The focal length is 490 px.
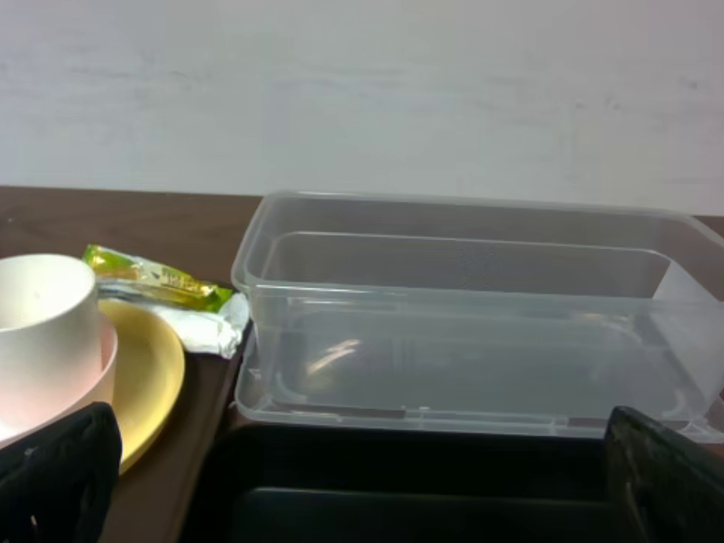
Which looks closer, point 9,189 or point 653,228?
point 653,228

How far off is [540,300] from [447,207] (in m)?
0.119

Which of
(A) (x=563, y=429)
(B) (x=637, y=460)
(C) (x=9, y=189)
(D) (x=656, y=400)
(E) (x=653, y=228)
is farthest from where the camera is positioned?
(C) (x=9, y=189)

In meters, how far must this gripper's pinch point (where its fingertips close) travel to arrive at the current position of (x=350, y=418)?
0.207

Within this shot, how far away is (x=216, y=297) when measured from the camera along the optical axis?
1.261 ft

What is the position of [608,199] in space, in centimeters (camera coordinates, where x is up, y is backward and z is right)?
(9.0, -61.6, 31.0)

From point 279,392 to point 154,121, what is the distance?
1.330 feet

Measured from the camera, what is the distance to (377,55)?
53.0 centimetres

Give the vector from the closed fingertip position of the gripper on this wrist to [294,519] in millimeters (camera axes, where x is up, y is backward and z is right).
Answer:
(-96, -161, -34)

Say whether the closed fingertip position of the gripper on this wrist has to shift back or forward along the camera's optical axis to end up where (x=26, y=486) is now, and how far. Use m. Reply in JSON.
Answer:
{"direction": "back", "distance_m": 0.024}

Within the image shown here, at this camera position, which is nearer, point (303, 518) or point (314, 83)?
point (303, 518)

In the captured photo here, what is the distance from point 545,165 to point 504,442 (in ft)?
1.357

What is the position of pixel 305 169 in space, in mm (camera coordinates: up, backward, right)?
(124, -594, -69)

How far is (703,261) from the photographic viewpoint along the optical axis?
0.331 m

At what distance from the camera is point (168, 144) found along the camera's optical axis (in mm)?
577

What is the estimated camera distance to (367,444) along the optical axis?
0.277m

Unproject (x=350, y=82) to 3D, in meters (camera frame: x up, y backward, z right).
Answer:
(0.211, -0.543, -0.013)

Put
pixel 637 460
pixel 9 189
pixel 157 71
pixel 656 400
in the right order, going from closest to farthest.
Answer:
1. pixel 637 460
2. pixel 656 400
3. pixel 157 71
4. pixel 9 189

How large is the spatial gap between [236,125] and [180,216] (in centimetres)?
12.3

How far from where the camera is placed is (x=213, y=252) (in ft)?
1.592

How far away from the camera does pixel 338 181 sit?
60.3cm

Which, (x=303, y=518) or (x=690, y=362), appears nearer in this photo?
(x=303, y=518)

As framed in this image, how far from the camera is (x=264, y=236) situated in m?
0.326

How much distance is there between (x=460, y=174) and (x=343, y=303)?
0.378 meters

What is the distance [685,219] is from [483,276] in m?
0.147

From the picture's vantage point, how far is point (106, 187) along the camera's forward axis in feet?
1.986

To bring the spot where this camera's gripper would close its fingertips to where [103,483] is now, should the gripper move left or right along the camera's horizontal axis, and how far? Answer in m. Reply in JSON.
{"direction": "left", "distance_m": 0.048}
